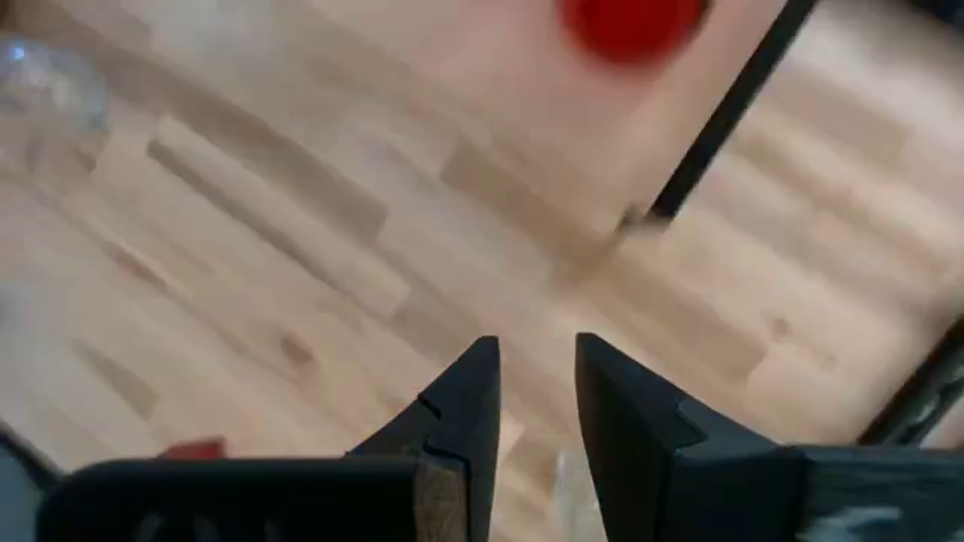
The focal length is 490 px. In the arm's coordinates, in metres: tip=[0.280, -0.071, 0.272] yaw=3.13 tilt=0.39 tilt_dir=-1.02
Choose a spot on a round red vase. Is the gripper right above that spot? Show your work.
Round red vase: at (633, 21)
Going straight down, the gripper lands at: (579, 283)
Gap right in the image ~ 0.027 m
Gap up in the image ~ 0.120 m
Image right, in the arm's axes = (cos(yaw), sin(yaw)) = (cos(3.13), sin(3.13)) = (-1.000, 0.012)
Image up, in the arm's axes = (-sin(yaw), cos(yaw)) = (-0.012, -1.000)
Move = gap right * image right + gap up * image up = 0.027 * (-1.000, 0.012) + 0.120 * (-0.012, -1.000) = (-0.028, -0.120) m
New position = tip + move = (0.280, -0.071) + (-0.028, -0.120) = (0.252, -0.191) m
Distance to move = sqrt((-0.028)**2 + (-0.120)**2) = 0.123 m
Lined up (within 0.02 m)? 0.123 >= 0.02, so no
